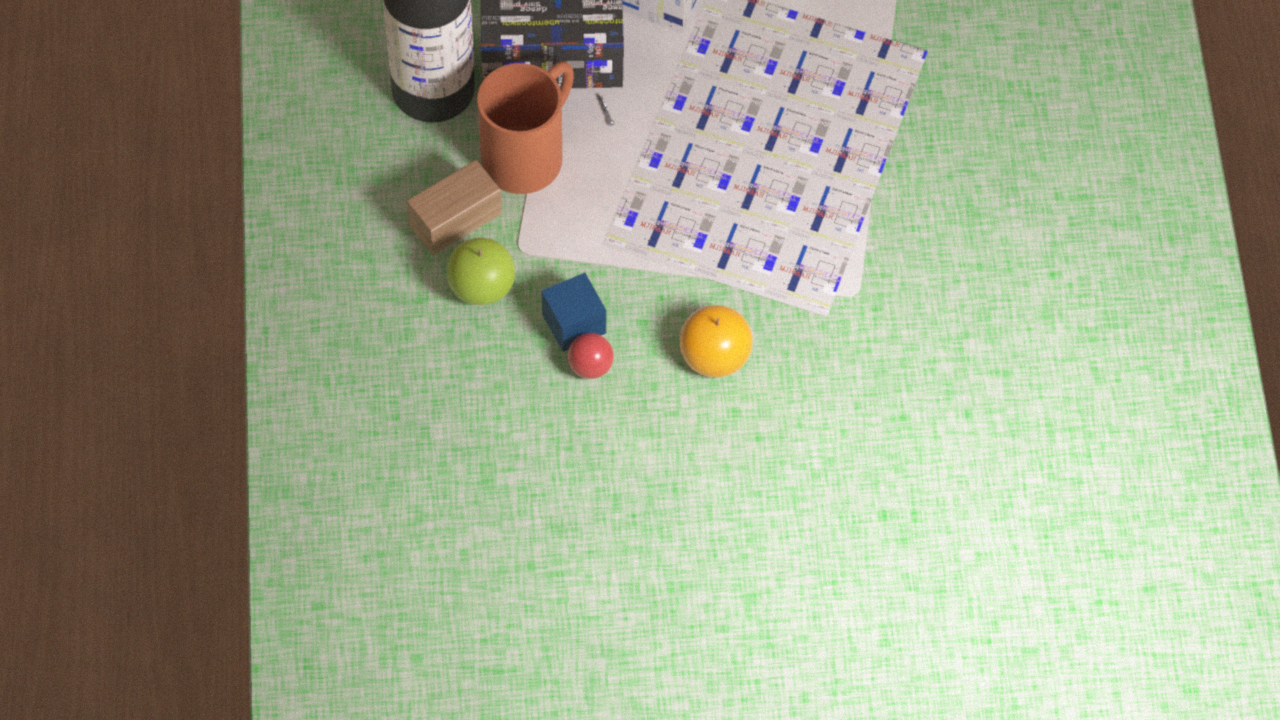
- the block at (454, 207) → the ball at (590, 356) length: 0.2 m
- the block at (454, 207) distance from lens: 2.8 m
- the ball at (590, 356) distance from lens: 2.8 m
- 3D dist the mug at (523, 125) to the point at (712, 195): 0.2 m
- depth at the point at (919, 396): 2.8 m
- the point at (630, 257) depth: 2.9 m
